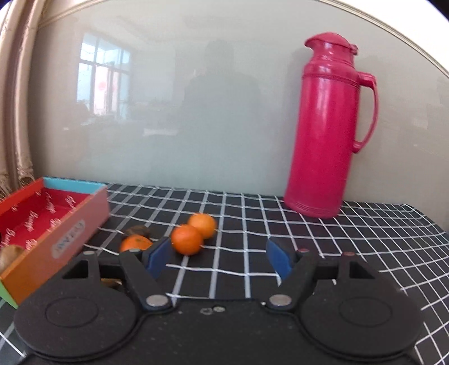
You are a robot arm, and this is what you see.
Euclidean distance the pink bottle located at (325, 145) to the orange fruit located at (186, 237): 30.0 centimetres.
camera-to-orange fruit located at (186, 237) distance: 25.5 centimetres.
width across the orange fruit located at (186, 237): 4.0 centimetres.
